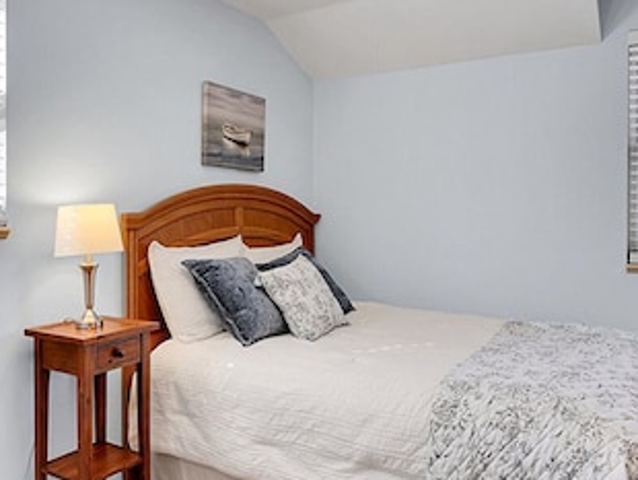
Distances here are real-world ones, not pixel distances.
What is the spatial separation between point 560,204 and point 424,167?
833mm

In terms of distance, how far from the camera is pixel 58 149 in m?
2.49

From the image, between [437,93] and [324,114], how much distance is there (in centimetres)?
83

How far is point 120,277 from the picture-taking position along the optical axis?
2.80 metres

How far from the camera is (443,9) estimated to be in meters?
3.25

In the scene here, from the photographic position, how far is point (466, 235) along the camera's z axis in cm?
368

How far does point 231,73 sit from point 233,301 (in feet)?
4.65

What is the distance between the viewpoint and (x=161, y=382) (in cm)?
263

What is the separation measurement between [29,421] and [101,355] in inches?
18.1

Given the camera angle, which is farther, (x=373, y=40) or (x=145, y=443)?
(x=373, y=40)

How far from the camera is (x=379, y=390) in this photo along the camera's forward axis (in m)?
2.15

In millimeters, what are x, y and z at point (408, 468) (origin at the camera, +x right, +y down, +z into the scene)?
(285, 721, 2017)

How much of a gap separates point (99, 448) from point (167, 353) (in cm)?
44

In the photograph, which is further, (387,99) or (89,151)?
(387,99)

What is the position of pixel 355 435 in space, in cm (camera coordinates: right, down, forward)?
(12, 65, 212)

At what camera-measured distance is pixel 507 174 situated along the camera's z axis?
11.5 ft

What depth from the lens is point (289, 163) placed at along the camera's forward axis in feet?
13.1

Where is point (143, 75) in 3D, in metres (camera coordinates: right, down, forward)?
(-0.84, -0.79, 2.87)

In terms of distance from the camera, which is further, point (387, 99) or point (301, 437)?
point (387, 99)

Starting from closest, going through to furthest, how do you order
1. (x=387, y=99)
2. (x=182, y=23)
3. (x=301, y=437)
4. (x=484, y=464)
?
(x=484, y=464) → (x=301, y=437) → (x=182, y=23) → (x=387, y=99)

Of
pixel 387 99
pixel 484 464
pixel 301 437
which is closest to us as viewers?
pixel 484 464

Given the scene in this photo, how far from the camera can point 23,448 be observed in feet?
7.92

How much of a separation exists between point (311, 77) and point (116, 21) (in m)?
1.68
